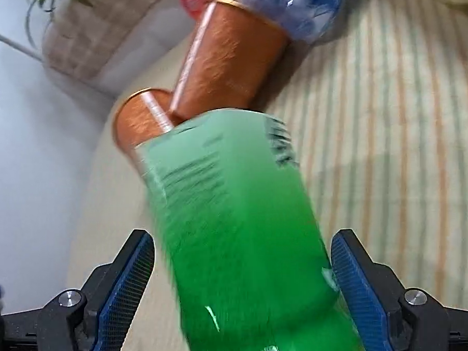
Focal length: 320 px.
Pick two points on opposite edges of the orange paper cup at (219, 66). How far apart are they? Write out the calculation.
Real size ≈ 5.5 cm
Edges: (189, 49), (258, 90)
Size in the image = sqrt((258 - 189)^2 + (90 - 49)^2) = 80 px
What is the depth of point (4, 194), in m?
0.472
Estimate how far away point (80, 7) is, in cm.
41.7
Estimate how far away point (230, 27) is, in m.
0.195
